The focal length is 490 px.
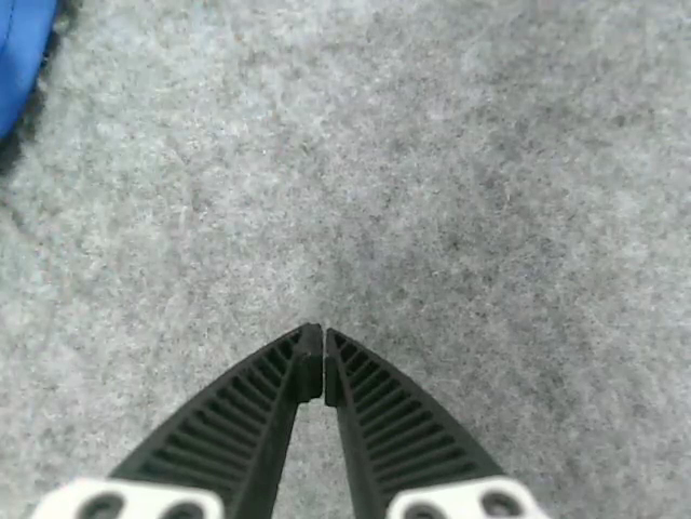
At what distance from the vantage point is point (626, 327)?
0.614 ft

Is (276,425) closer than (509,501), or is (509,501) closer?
(509,501)

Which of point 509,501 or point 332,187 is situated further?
point 332,187

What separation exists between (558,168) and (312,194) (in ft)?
0.322

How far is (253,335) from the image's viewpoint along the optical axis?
0.649 feet

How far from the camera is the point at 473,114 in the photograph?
196 mm

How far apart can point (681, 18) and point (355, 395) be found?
0.197 m

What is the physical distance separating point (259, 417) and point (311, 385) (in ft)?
0.094

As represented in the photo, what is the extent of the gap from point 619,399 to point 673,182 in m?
0.085

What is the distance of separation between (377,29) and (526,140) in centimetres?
7.6

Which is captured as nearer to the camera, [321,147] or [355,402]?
[355,402]

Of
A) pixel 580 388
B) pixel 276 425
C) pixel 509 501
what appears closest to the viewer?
pixel 509 501

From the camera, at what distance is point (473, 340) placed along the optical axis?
0.635 ft

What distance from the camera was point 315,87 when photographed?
0.670 ft

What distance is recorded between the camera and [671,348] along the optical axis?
0.183 metres

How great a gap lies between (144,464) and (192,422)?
1.2cm

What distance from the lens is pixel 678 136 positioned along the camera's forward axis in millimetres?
187

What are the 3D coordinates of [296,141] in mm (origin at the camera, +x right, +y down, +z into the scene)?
(-18, -48, 204)

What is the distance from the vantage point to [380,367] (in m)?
0.113

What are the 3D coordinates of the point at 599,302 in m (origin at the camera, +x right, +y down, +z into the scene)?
(0.099, 0.018, 0.189)

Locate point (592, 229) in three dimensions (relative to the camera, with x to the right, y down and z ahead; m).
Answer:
(0.097, -0.010, 0.190)

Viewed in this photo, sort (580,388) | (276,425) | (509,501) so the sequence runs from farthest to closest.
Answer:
(580,388)
(276,425)
(509,501)

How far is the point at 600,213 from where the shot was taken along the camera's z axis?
0.624 feet
